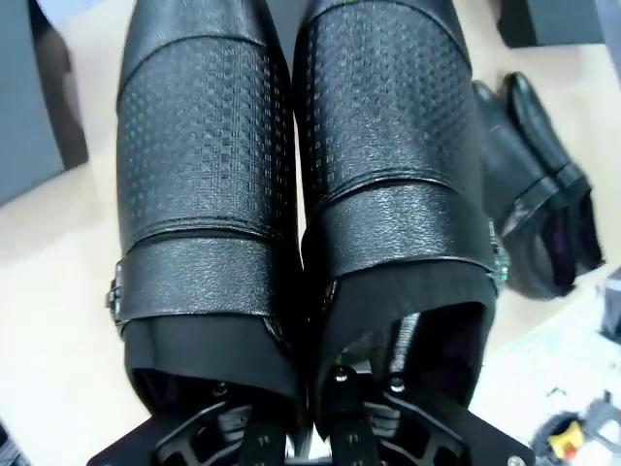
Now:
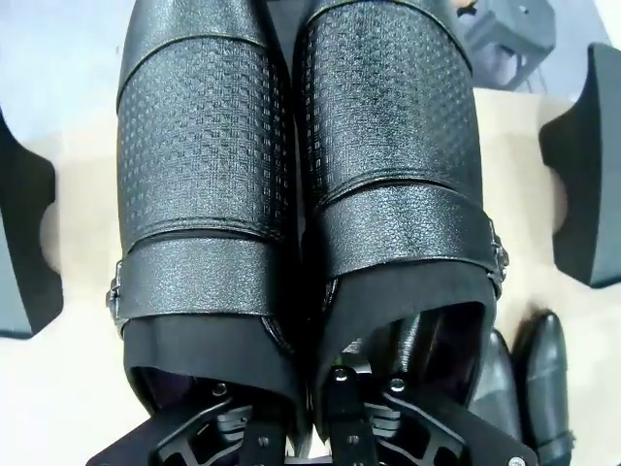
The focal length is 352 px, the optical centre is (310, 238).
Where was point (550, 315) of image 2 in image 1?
[516, 74]
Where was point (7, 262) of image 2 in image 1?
[40, 99]
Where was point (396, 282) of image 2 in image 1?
moved
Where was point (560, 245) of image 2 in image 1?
[504, 31]
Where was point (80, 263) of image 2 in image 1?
[103, 110]
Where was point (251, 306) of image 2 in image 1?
moved
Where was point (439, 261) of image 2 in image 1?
moved
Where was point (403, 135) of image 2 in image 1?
moved
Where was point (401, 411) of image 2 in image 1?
on the gripper
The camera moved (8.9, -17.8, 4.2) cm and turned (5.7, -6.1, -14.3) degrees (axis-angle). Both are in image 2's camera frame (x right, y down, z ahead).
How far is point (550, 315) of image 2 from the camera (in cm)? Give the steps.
Same point in image 1: (516, 74)
Lens distortion: too large to triangulate
Depth ~ 30.4 cm
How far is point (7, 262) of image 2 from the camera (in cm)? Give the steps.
Same point in image 1: (40, 99)
Lens distortion: too large to triangulate
Depth ~ 23.3 cm
